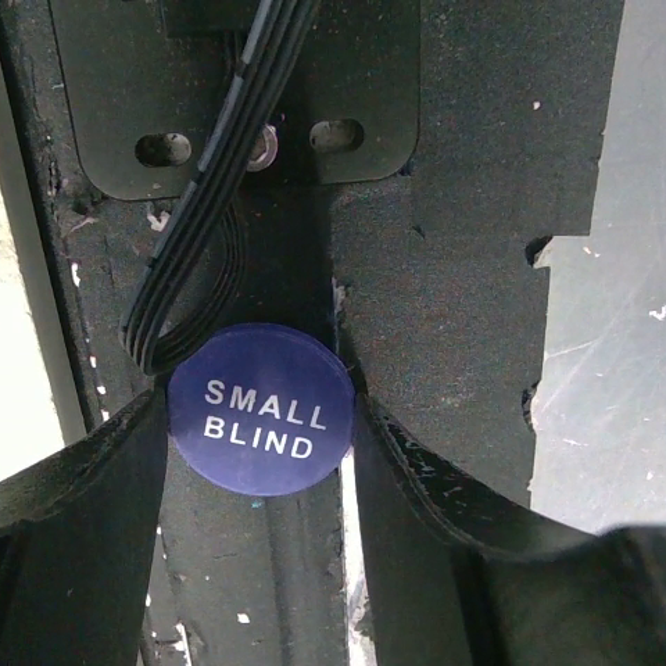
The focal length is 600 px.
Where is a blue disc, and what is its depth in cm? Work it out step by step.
Position in the image: (258, 391)
Opposite edges: (261, 323), (261, 496)
Apparent size = 496 − 323 = 173 px
Physical size ≈ 4.3 cm
Depth = focal length × physical size / apparent size = 600 × 4.3 / 173 = 14.9 cm
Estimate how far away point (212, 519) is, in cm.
16.7
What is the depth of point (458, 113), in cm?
12.8
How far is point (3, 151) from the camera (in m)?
0.127
